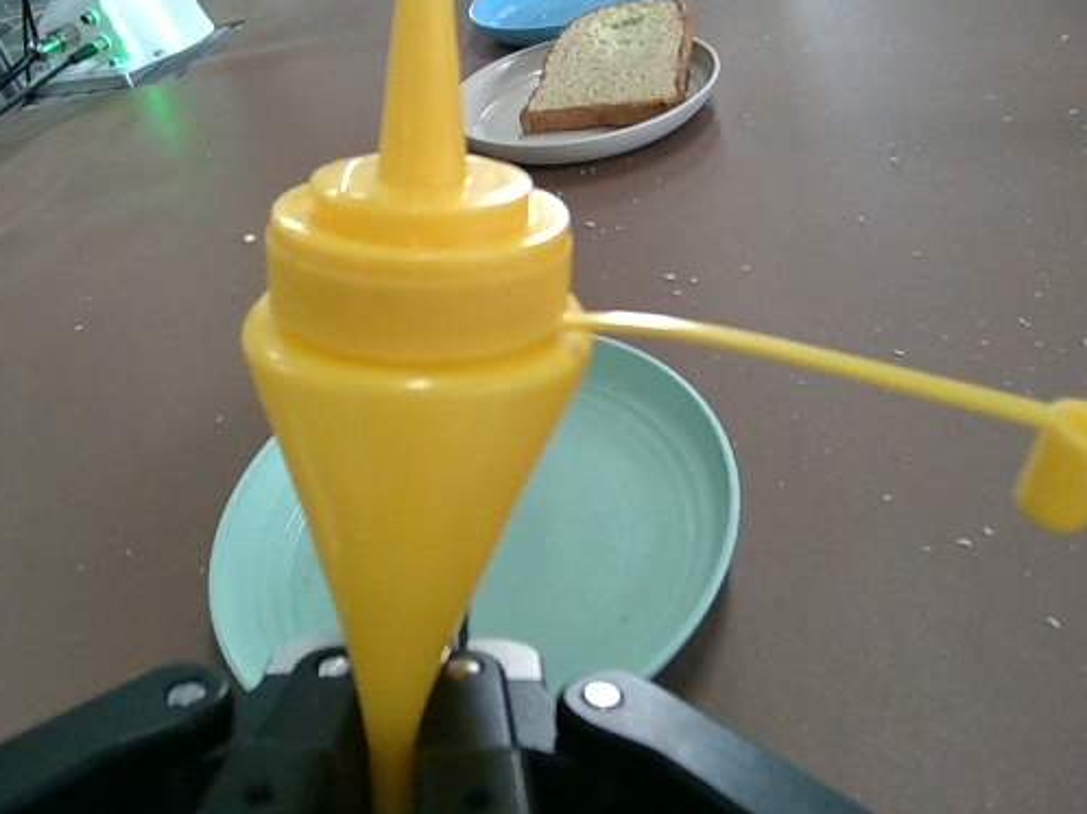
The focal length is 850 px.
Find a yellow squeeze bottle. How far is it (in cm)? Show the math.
Location: (415, 361)
Edge pixels: (250, 314), (551, 431)
Size in the image = √((551 − 250)² + (431 − 314)²) = 323 px
Physical size ≈ 3.8 cm
Distance = focal length × physical size / size in the image = 850 × 3.8 / 323 = 10.0 cm
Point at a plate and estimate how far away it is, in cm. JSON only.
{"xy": [610, 568], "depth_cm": 30.1}
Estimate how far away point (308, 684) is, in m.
0.114
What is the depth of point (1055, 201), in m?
0.425
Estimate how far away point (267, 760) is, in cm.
9.2
